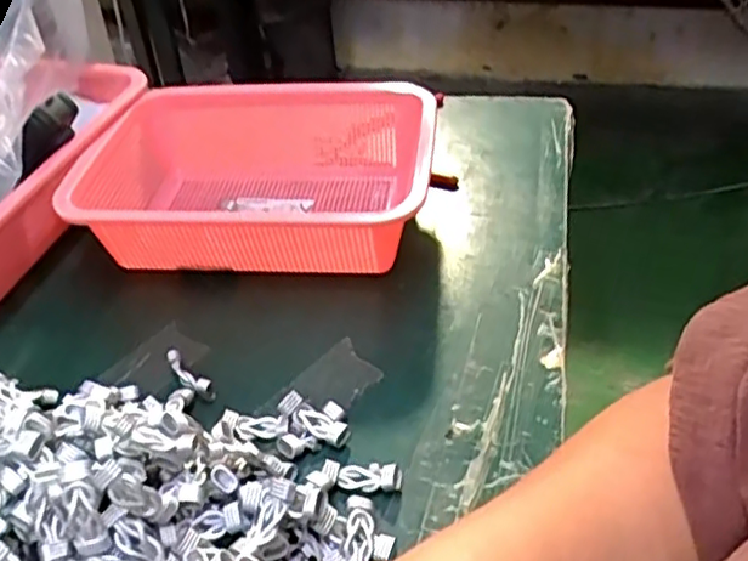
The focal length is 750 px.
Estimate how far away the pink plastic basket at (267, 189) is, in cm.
60.1
